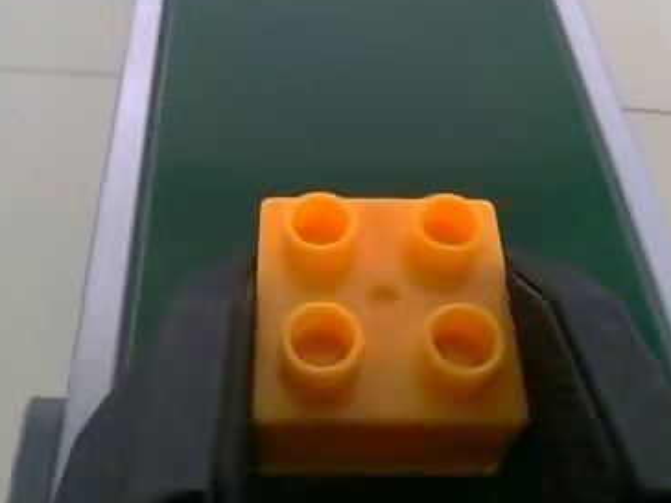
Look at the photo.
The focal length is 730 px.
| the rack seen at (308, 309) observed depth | No rack visible. |
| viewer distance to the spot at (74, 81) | 0.220 metres. |
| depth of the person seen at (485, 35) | Person not visible. |
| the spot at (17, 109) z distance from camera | 0.213 metres. |
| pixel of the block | (388, 330) |
